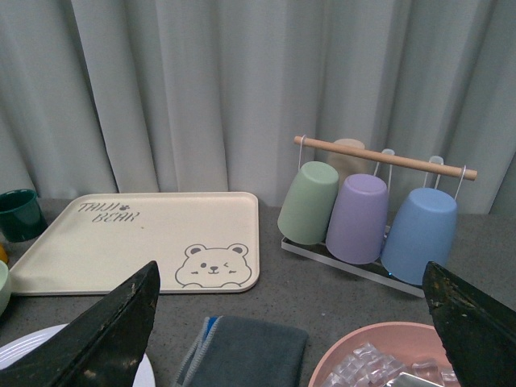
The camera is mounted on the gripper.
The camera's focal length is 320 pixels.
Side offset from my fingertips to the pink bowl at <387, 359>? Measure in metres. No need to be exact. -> 0.11 metres to the right
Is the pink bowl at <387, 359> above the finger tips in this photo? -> No
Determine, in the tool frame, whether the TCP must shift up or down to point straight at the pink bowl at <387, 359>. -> Down
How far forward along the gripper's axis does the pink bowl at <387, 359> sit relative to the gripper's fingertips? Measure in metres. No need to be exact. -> 0.10 metres
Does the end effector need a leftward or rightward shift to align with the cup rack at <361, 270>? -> Right
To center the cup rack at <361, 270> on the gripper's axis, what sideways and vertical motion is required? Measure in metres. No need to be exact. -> 0.15 metres to the right and 0.26 metres down
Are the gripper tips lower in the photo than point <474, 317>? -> No
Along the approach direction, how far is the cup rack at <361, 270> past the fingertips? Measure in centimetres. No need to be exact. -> 28 centimetres
